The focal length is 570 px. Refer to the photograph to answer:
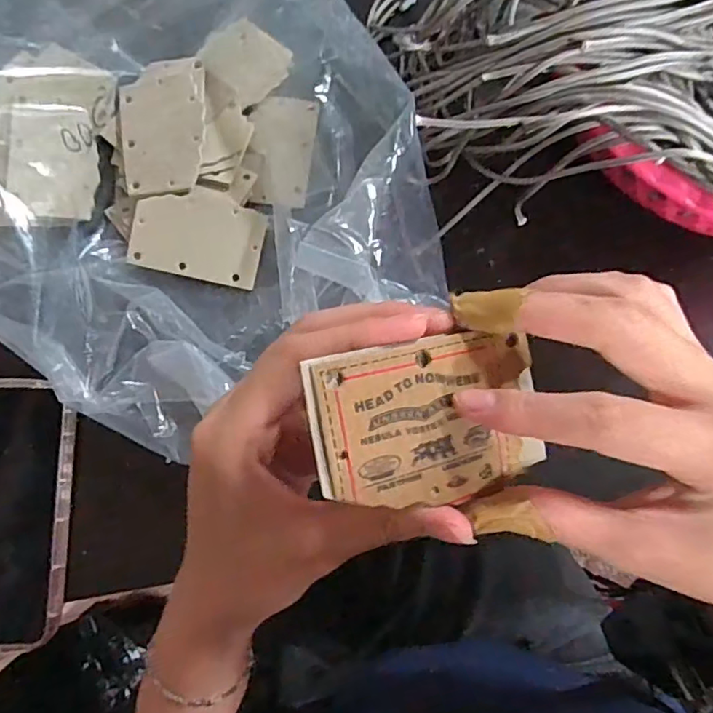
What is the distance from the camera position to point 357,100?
33.9cm

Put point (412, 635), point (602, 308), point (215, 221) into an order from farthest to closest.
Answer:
point (412, 635) → point (215, 221) → point (602, 308)

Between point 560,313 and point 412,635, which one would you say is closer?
point 560,313

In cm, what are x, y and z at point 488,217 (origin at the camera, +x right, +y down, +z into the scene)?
(9.1, -9.6, 39.8)

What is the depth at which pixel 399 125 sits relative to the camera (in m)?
0.33

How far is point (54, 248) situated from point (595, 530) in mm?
347

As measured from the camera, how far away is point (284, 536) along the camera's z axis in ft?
0.63

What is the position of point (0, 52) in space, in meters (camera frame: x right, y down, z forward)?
(-0.235, -0.200, 0.381)

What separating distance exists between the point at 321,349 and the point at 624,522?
0.371ft

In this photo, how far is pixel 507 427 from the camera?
172 mm

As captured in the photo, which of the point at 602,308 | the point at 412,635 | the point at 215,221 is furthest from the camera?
the point at 412,635

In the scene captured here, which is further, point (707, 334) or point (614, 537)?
point (707, 334)

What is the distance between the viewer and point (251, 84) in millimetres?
405

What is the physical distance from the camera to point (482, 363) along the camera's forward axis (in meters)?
0.19

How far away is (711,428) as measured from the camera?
0.16m

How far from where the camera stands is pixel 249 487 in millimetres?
185

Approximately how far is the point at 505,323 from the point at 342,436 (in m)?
0.06

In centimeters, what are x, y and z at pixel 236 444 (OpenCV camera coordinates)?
(-3.9, 2.9, 18.2)

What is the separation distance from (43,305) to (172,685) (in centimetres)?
23.0

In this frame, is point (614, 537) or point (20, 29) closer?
point (614, 537)

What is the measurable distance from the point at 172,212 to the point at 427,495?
0.28 m

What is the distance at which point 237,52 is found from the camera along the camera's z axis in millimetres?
414

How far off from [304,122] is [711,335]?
327mm
